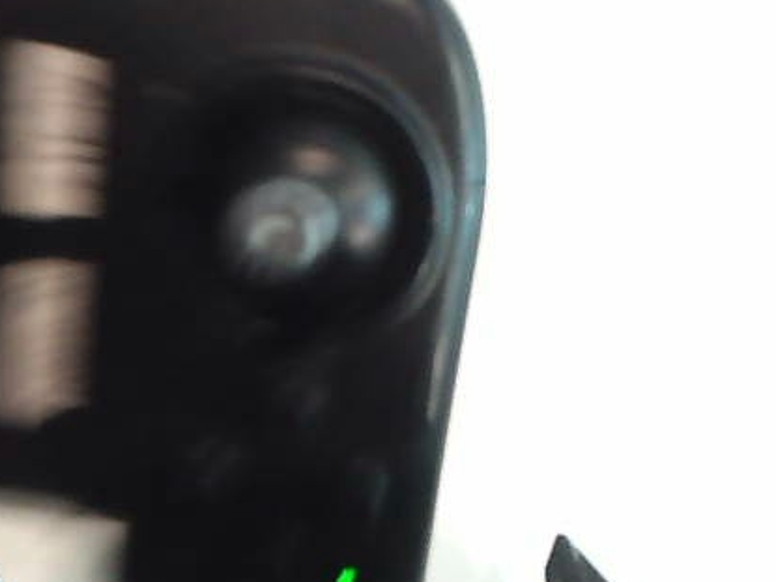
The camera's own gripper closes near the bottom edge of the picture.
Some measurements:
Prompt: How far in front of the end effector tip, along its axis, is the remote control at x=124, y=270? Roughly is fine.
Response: 2 cm

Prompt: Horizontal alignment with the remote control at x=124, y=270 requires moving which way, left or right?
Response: Left

